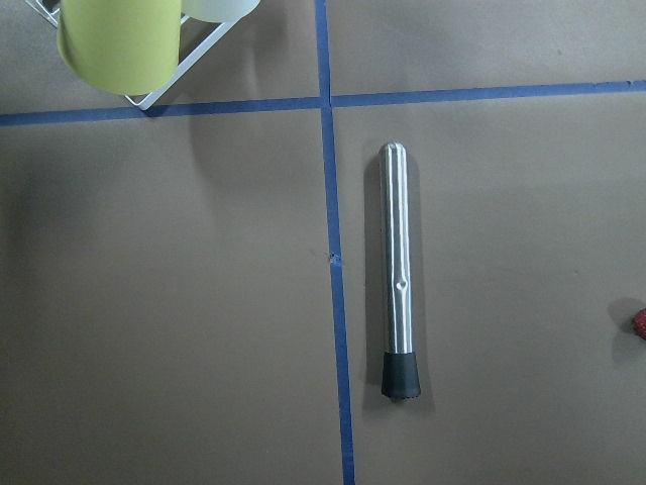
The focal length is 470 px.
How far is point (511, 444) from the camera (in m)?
0.400
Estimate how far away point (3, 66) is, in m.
0.392
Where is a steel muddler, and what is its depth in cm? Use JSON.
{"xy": [396, 273], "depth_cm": 38.1}
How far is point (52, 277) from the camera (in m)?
0.391
